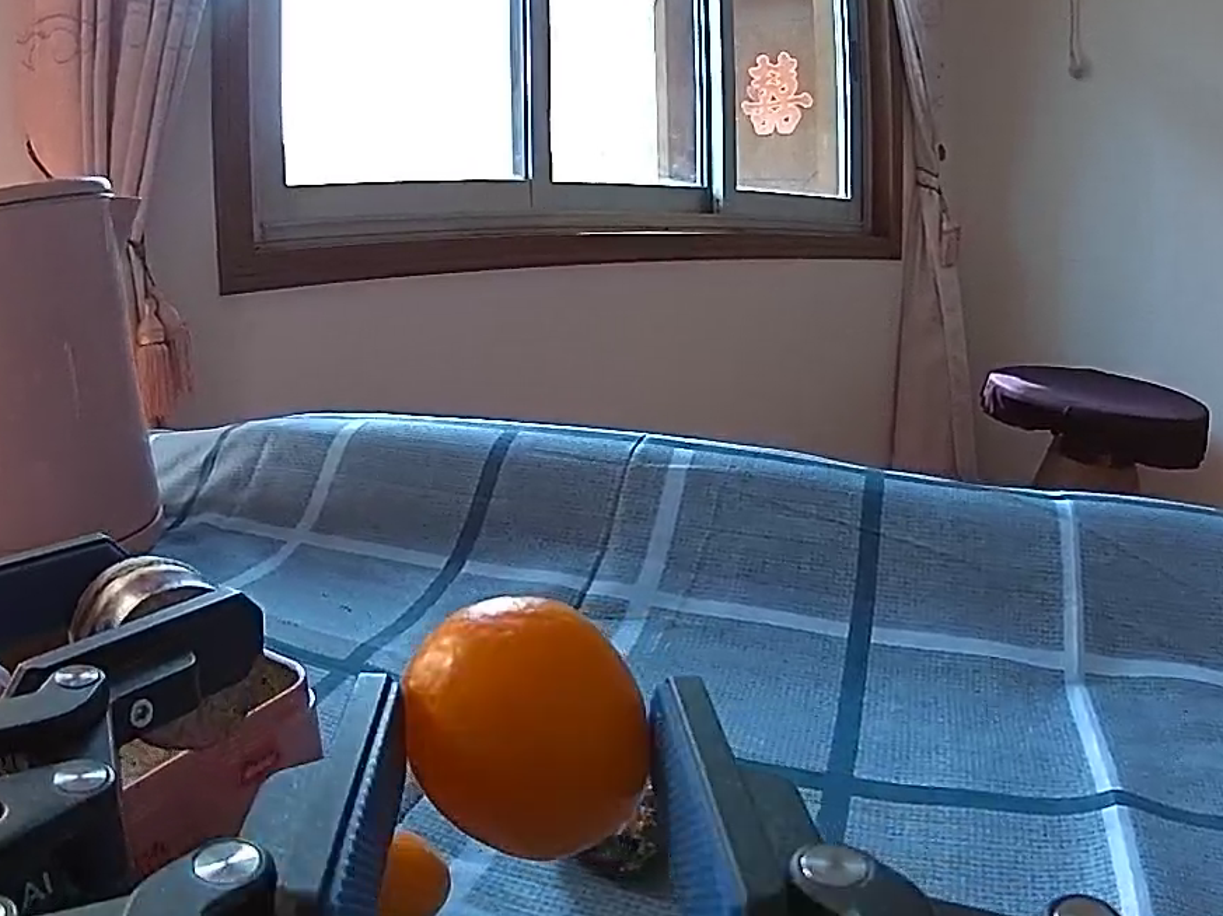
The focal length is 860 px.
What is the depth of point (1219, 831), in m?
0.214
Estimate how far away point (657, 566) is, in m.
0.419
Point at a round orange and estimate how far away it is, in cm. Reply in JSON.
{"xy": [523, 710], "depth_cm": 11.1}
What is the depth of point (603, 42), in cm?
161.8
